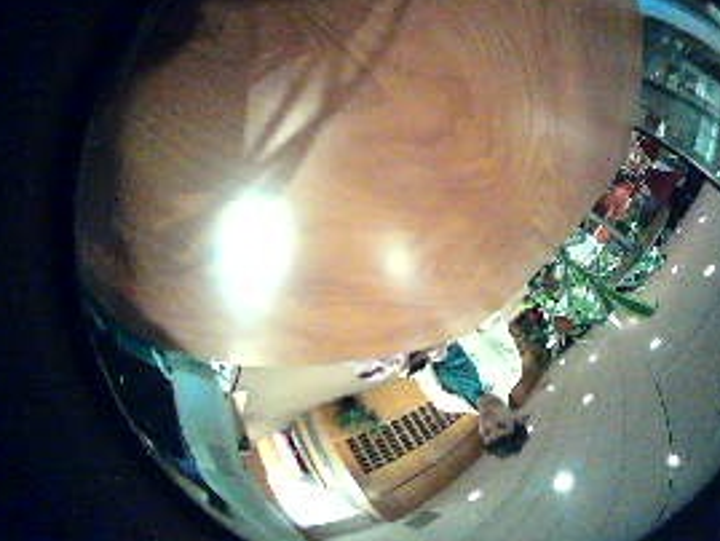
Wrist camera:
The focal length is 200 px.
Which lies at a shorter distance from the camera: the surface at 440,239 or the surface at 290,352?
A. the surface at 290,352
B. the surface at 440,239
B
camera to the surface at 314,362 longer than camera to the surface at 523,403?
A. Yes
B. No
B
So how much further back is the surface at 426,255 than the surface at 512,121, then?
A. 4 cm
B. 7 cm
B
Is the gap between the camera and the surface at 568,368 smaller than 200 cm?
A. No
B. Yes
A
